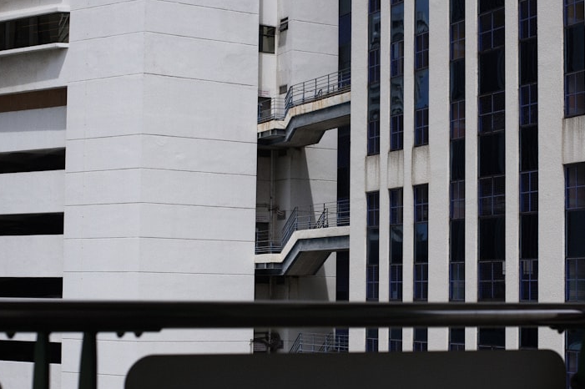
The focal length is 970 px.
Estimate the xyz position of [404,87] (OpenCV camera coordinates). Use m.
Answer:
(4.91, -4.71, 42.92)

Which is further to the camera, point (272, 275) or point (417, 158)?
point (272, 275)

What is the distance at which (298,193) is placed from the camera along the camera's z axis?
54366 millimetres

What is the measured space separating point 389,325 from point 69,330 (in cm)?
118

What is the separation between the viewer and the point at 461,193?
39.5m

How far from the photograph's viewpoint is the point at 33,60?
53.2 metres

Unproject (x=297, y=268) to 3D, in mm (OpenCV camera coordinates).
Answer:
(259, 3819, 50288)

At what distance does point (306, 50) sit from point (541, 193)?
2207cm

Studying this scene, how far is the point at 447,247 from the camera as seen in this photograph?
3975cm

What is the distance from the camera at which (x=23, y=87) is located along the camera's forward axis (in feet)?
174

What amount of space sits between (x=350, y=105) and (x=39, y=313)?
44837 millimetres

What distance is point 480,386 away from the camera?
13.5 feet

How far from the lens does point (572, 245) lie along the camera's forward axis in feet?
112

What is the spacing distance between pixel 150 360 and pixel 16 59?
5293 centimetres

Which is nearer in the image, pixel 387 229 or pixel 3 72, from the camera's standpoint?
pixel 387 229

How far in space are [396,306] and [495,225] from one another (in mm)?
34497

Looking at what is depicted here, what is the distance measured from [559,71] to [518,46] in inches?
94.9

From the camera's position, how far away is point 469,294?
3822cm

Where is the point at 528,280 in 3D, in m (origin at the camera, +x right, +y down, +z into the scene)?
(8.68, 3.17, 35.67)

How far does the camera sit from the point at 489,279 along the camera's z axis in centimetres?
3758

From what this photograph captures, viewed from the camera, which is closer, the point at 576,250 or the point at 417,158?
the point at 576,250

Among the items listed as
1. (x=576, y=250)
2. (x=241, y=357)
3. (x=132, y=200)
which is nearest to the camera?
(x=241, y=357)

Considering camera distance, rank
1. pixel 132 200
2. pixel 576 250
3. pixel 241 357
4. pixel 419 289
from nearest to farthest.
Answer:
pixel 241 357
pixel 576 250
pixel 419 289
pixel 132 200
